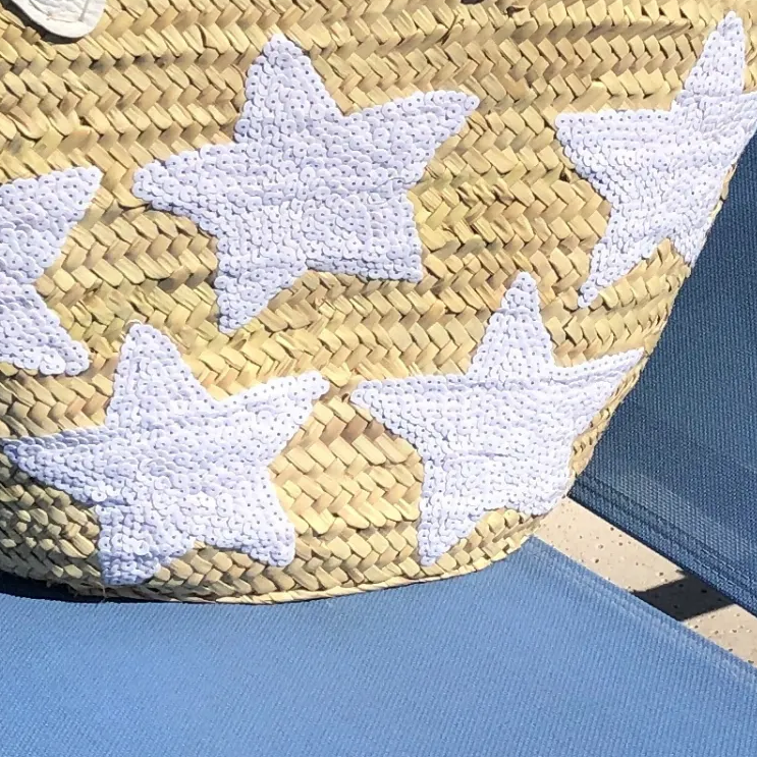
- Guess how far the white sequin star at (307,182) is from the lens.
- 1119 millimetres
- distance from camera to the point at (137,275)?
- 1121 millimetres
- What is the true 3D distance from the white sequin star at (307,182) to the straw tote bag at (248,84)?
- 50 millimetres
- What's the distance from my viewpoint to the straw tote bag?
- 1096 millimetres
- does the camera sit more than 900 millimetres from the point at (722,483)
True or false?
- True
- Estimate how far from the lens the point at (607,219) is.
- 1182 millimetres
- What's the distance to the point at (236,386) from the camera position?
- 1151 millimetres
